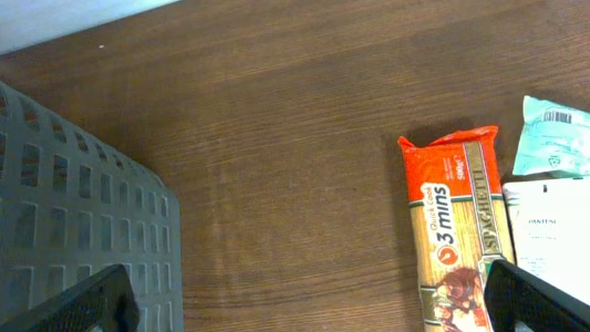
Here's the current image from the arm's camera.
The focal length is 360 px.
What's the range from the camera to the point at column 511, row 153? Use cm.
Maybe 35.3cm.
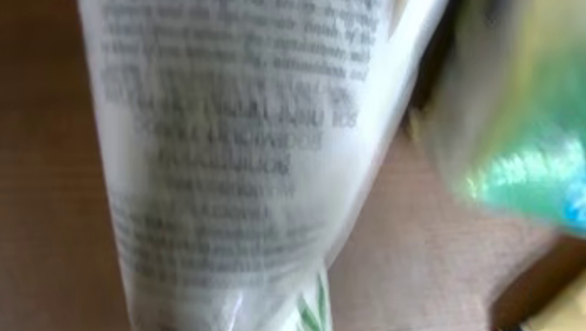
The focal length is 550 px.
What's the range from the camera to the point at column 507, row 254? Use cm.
Maybe 14.8cm.
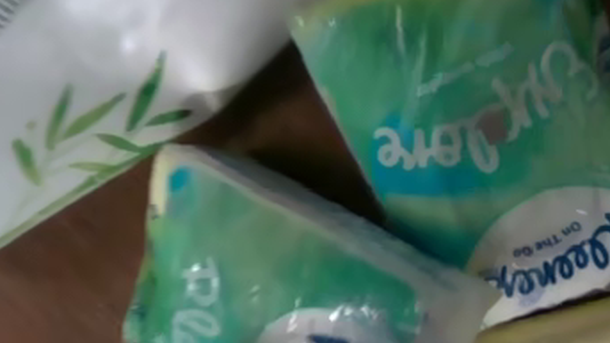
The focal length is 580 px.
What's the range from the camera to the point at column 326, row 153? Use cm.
Maybe 14.0cm.
